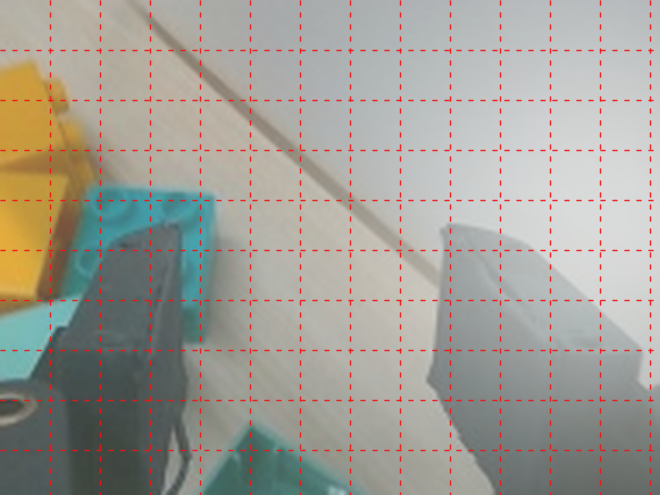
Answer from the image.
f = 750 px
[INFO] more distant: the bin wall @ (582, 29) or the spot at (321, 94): spot at (321, 94)
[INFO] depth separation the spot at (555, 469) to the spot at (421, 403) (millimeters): 96
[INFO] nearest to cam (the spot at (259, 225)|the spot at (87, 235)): spot at (87, 235)
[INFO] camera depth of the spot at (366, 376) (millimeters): 176
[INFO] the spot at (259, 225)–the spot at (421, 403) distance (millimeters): 62
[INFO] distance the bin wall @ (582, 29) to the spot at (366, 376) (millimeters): 92
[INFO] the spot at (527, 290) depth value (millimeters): 85
